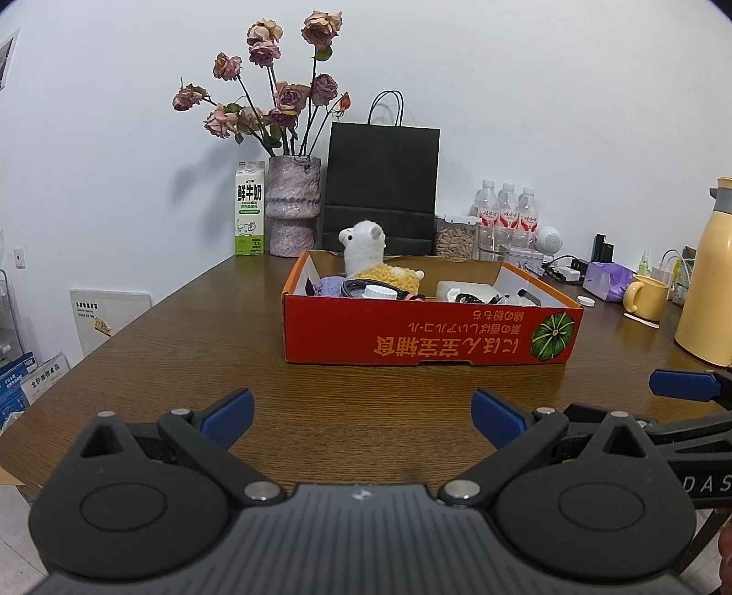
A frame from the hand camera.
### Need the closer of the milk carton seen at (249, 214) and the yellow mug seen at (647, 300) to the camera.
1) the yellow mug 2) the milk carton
1

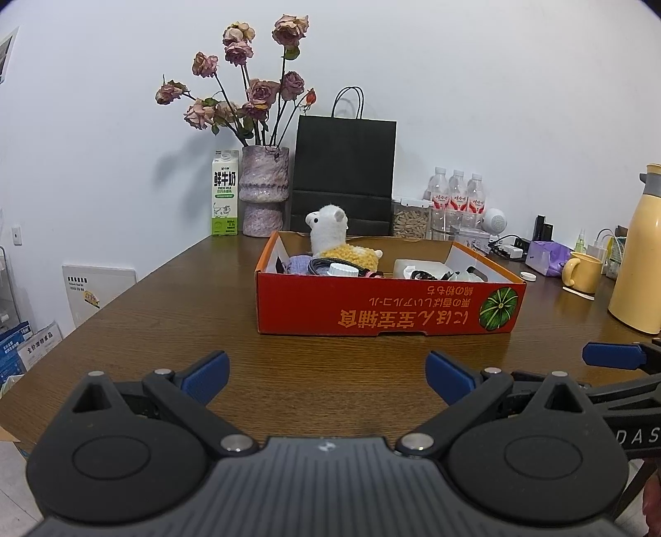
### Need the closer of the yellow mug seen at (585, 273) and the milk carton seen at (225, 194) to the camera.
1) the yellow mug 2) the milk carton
1

